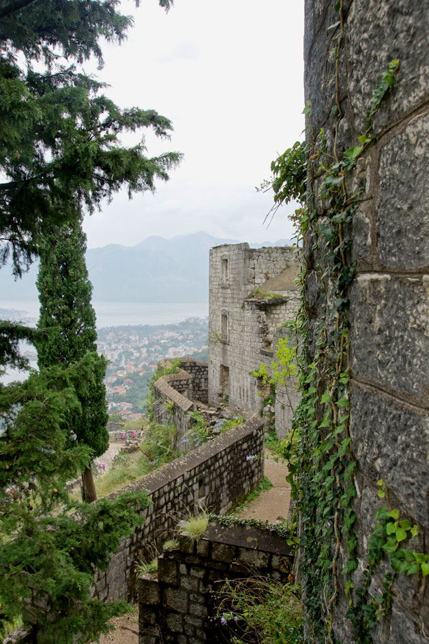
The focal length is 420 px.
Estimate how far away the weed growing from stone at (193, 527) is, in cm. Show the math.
Opposite edges: (179, 534), (209, 516)
True span: about 32.6 cm
Span in pixels = sqrt((209 - 179)^2 + (534 - 516)^2) = 35 px
Distance = focal length * true span / span in pixels = 420 * 32.6 / 35 = 391.2 cm
